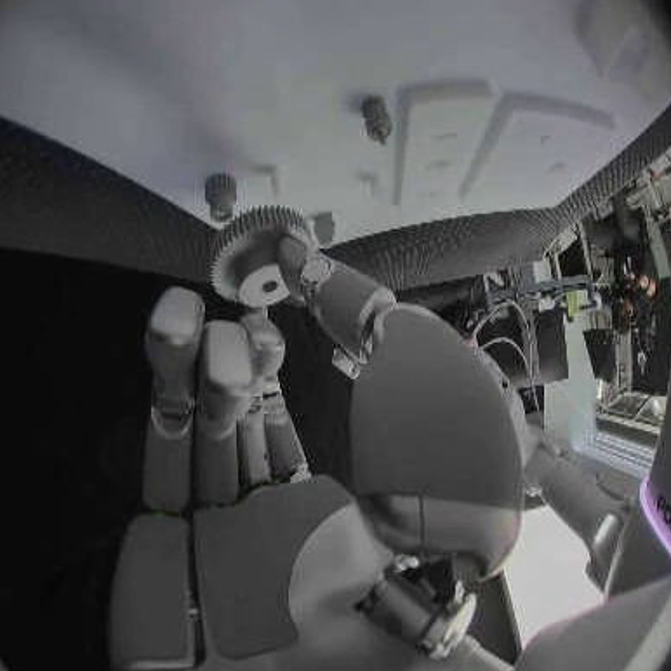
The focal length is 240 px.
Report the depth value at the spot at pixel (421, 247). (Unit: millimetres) 350 mm.
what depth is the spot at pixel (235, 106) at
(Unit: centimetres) 8.8 cm.
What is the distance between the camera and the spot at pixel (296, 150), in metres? 0.128 m.
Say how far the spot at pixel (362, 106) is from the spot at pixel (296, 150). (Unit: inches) 1.8 in.
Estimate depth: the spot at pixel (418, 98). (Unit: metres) 0.096 m.
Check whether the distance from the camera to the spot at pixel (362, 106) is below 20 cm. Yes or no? Yes.
